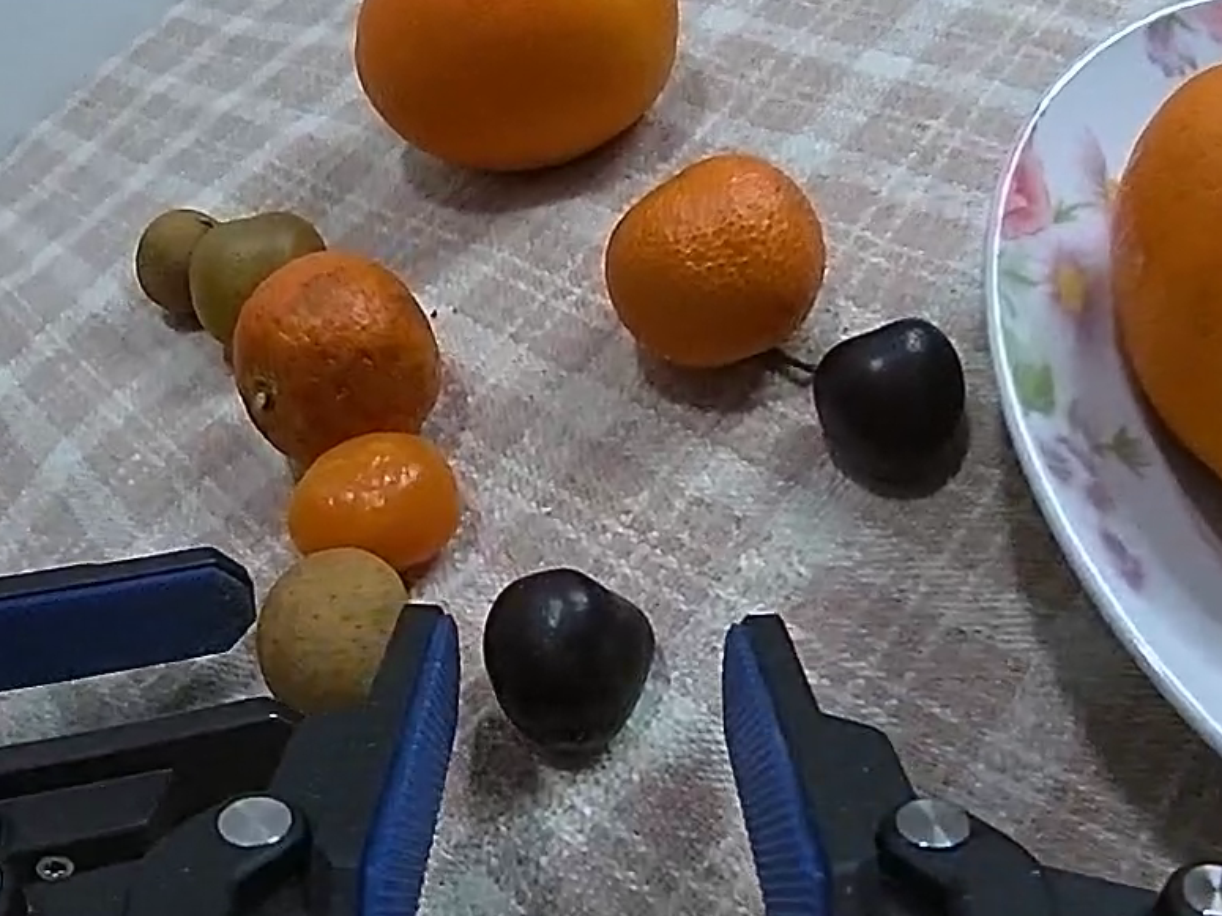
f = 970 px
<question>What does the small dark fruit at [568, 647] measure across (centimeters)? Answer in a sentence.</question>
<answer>A gripper closing on the small dark fruit at [568, 647] needs an opening of about 2.3 centimeters.</answer>
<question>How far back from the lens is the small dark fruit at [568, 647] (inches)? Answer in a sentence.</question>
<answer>The distance from the camera to the small dark fruit at [568, 647] is 5.0 inches.</answer>
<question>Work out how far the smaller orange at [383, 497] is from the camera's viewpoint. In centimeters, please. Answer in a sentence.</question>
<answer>The smaller orange at [383, 497] lies at roughly 15.3 centimeters from the camera.</answer>
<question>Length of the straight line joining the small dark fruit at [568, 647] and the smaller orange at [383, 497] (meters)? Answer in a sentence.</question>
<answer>The estimated distance from the smaller orange at [383, 497] to the small dark fruit at [568, 647] is 0.044 meters.</answer>
